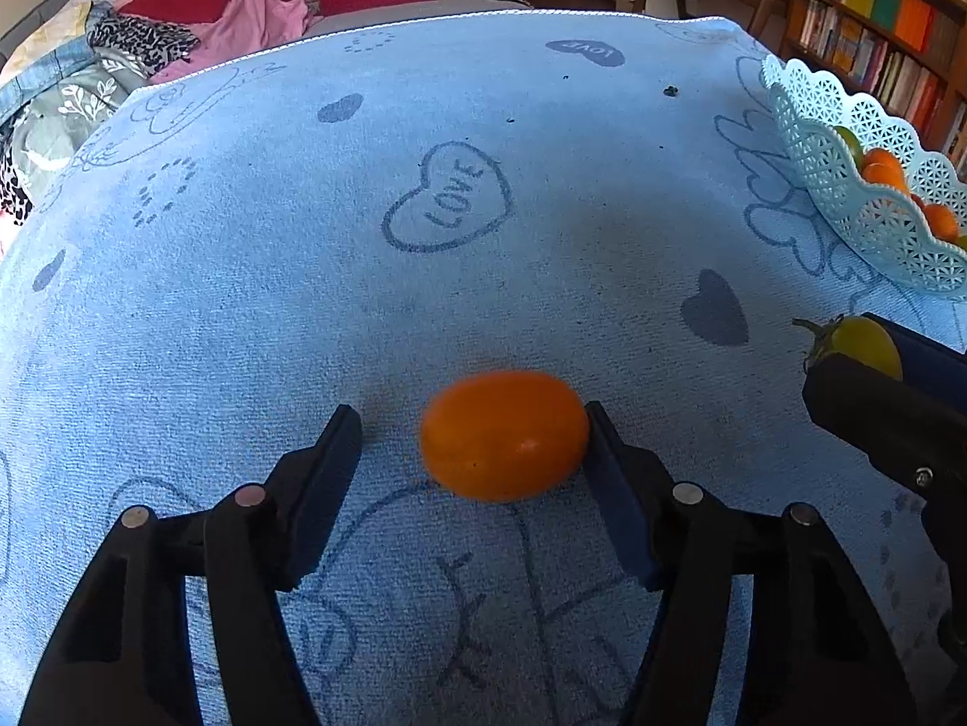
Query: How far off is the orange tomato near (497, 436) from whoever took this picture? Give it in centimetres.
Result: ~9.5 cm
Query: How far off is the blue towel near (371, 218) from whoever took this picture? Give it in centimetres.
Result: ~18.5 cm
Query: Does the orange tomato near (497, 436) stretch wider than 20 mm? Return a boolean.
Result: true
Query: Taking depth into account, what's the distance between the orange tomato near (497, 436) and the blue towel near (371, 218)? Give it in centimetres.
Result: ~12.4 cm
